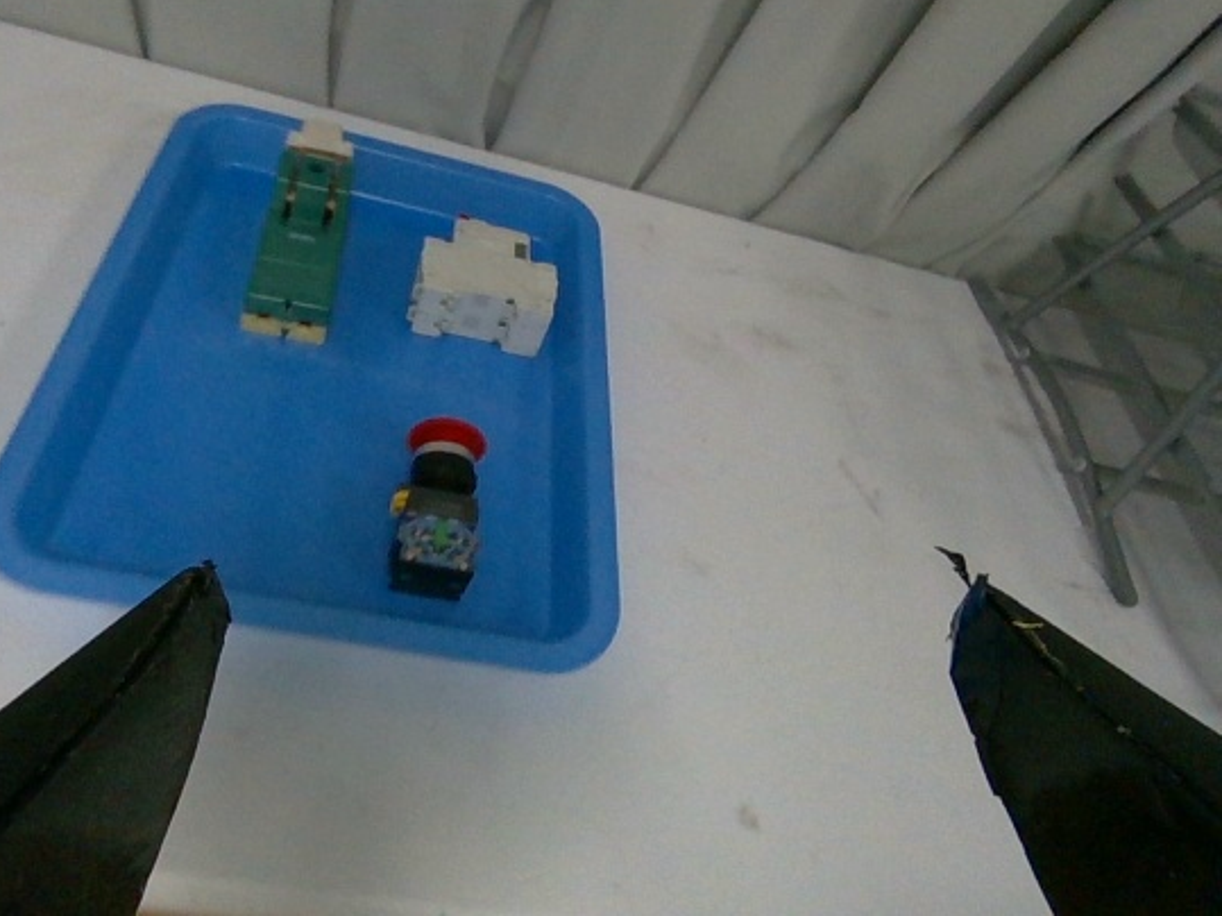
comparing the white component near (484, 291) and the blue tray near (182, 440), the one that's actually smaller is the white component.
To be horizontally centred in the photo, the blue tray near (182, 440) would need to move right.
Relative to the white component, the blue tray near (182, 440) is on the left in the image.
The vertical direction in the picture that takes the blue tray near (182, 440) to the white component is up.
